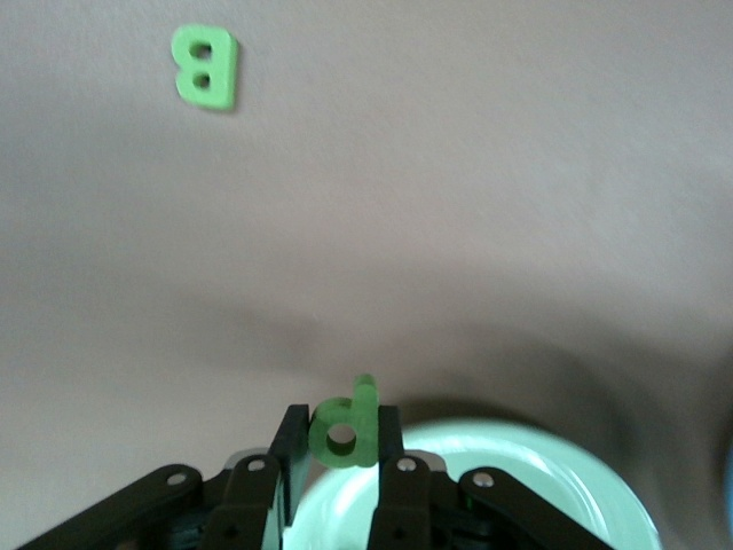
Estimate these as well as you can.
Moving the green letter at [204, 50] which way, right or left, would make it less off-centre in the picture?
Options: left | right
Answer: right
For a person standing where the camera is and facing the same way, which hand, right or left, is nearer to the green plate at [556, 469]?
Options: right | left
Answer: right
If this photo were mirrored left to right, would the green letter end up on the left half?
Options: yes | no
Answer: no
